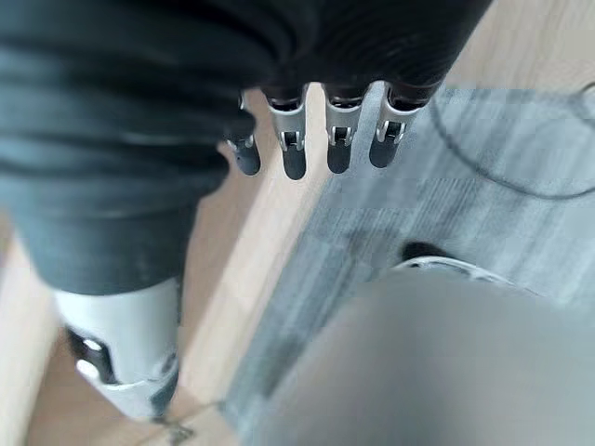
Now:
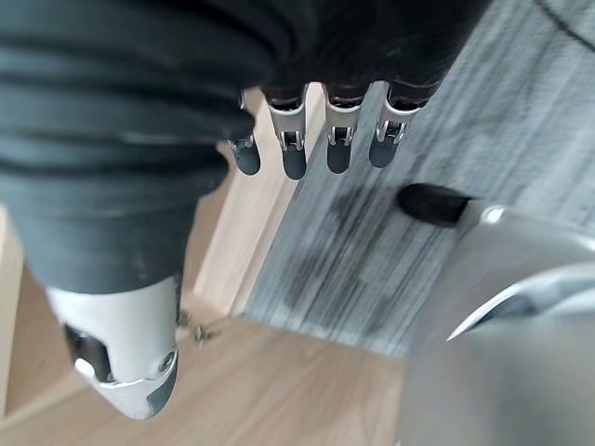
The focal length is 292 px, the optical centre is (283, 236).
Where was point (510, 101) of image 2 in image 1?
[448, 224]
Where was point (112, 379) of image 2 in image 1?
on the gripper
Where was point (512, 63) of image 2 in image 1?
[447, 194]
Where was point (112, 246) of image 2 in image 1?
on the gripper
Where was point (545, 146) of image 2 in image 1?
[480, 264]
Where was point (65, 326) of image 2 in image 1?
on the gripper
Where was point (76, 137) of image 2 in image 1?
on the gripper
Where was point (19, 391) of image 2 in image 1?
out of view
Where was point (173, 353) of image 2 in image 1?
on the gripper
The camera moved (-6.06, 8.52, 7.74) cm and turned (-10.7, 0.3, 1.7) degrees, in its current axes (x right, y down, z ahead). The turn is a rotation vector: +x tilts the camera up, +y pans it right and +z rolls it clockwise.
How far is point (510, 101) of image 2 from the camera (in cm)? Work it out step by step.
Same point in image 1: (448, 224)
Lens distortion: small
Without the rotation = (448, 224) rotated by (10.7, -0.3, -1.7) degrees = (449, 163)
Disparity in y = 163 - 101 = 62 px
Pixels from centre = 163 - 236 = -73 px
Depth = (focal length * move down - pixels from centre * move ahead) / disparity = (292 * 8.52 - (-73) * 7.74) / 62 = (2487.84 - (-565.02)) / 62 = 3052.86 / 62 = 49.2 cm
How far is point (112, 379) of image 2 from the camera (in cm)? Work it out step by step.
Same point in image 1: it moves with the camera, so can't triangulate
Estimated depth ≈ 5.6 cm
